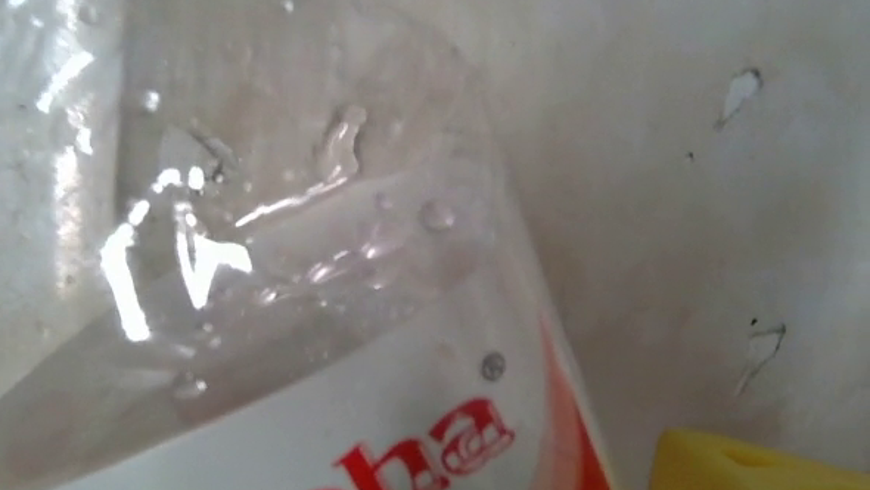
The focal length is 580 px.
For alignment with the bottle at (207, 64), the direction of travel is left.
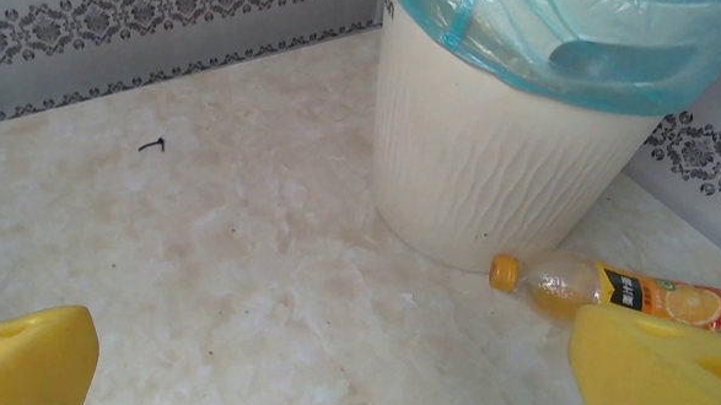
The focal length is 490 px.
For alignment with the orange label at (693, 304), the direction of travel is right.
